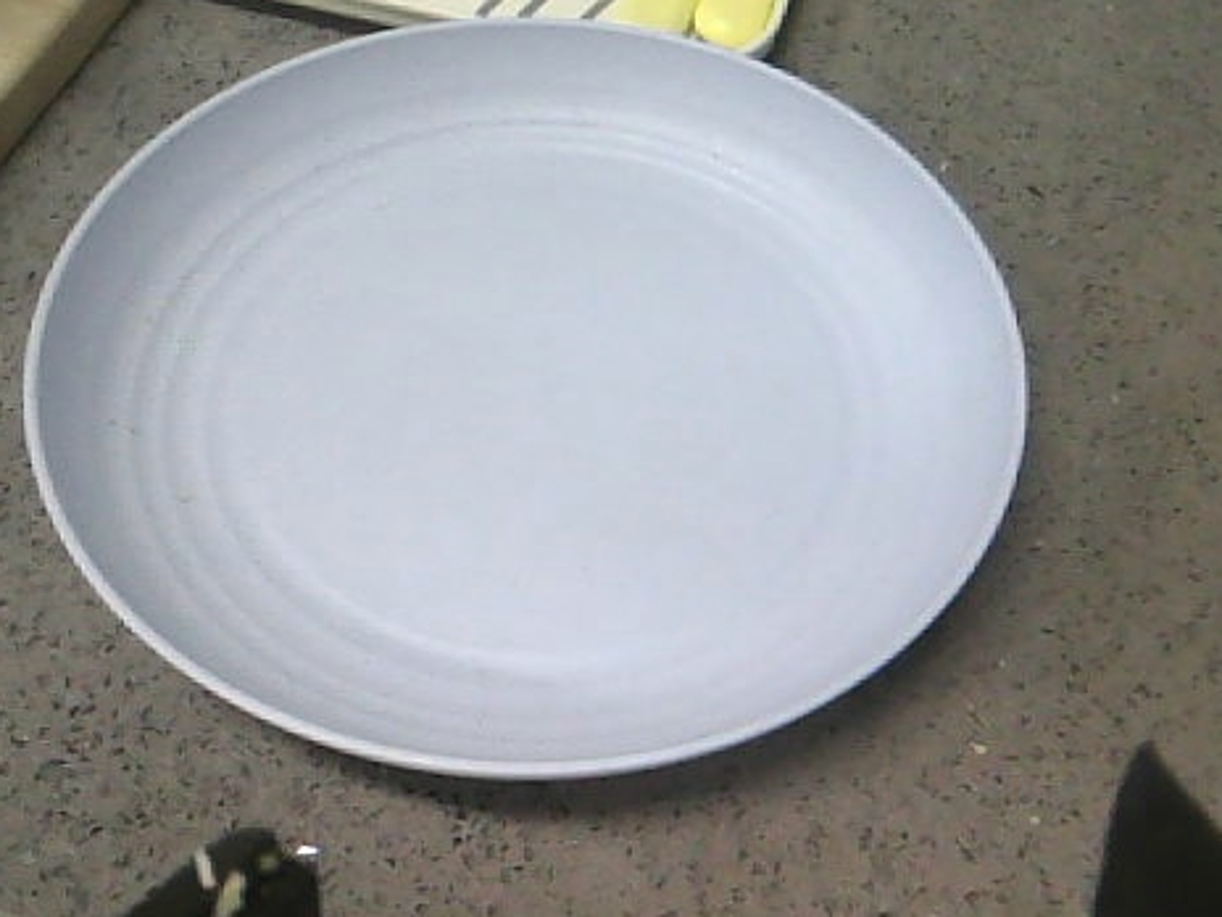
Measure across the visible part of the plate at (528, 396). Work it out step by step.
True size ≈ 22.1 cm
Opposite edges: (27, 399), (1023, 399)
Size in the image = 1023 − 27 = 996 px
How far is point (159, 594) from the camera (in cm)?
26.9
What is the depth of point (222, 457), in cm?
30.7
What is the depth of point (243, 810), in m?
0.268
